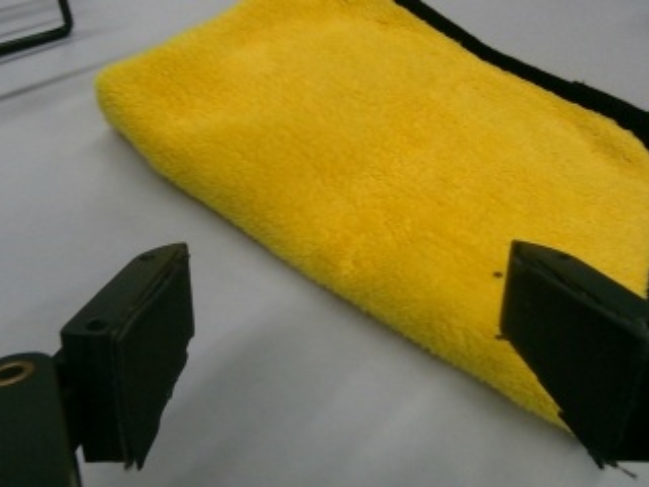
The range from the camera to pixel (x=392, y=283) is 137 mm.
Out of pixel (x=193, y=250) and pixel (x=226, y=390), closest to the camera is pixel (x=226, y=390).
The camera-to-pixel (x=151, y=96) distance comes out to 153 mm.
